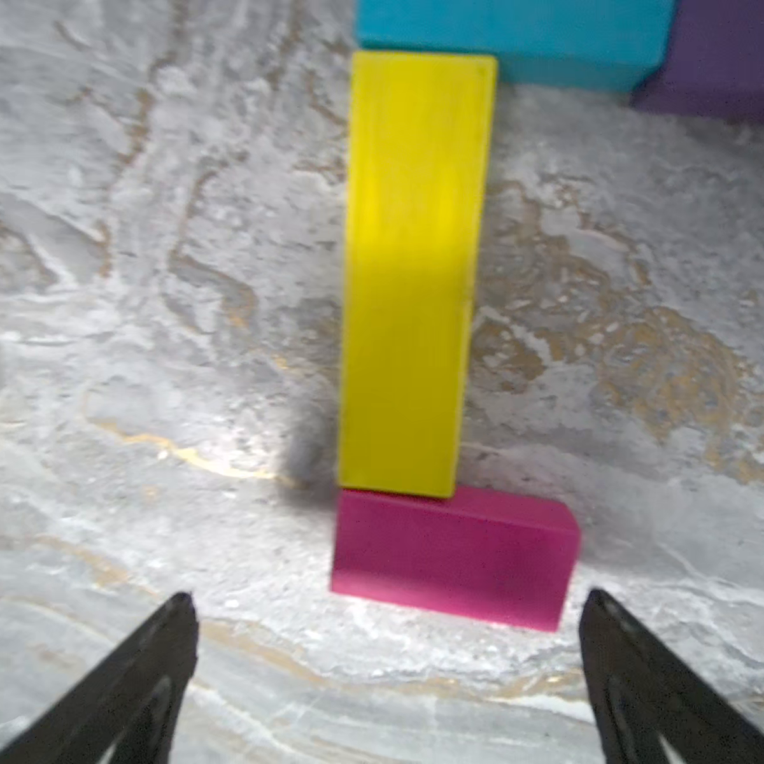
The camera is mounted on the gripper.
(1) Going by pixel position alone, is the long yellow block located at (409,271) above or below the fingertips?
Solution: Above
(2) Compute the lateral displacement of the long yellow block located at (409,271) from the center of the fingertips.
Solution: Right: 0.002 m
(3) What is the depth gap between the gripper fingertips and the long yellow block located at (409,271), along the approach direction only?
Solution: Around 0.033 m
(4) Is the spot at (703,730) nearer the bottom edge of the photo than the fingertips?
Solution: Yes
